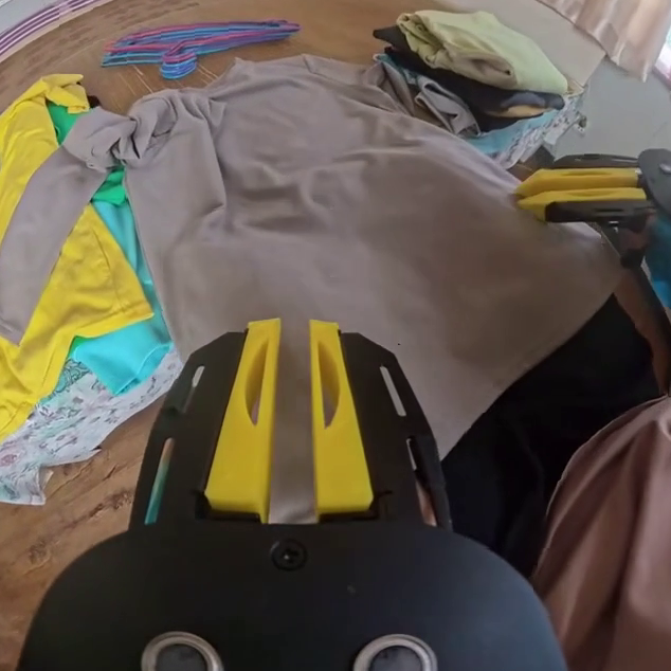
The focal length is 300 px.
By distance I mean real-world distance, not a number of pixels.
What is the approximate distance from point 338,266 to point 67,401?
0.390 meters

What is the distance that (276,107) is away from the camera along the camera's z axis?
0.362m

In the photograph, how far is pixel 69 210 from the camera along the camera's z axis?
243mm

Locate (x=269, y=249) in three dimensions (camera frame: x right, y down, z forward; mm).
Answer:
(-62, -82, 272)

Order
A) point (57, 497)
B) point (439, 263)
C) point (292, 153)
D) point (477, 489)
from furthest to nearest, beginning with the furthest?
point (57, 497)
point (292, 153)
point (439, 263)
point (477, 489)

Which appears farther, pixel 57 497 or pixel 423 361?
pixel 57 497

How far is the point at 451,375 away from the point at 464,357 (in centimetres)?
2.1

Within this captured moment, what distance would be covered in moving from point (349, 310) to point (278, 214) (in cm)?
13.5

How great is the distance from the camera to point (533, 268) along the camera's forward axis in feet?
0.820

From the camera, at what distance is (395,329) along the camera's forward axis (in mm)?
254

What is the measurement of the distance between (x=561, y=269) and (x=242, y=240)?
0.313 meters

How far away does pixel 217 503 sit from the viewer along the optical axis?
0.196 feet

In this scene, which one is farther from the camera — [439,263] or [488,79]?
[488,79]

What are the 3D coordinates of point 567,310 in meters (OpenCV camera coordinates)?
(0.217, -0.020, 0.233)

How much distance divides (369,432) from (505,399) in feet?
0.698

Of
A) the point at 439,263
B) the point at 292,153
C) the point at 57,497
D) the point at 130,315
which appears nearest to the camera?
the point at 130,315

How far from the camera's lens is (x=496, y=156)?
598 millimetres

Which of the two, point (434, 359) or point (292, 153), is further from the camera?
point (292, 153)

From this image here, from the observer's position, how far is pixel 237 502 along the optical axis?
6.0 centimetres

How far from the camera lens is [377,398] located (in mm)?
88

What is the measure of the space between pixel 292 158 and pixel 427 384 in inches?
11.94

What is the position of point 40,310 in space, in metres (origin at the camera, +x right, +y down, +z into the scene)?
(-0.317, -0.023, 0.221)

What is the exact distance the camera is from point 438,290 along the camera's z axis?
0.269 meters
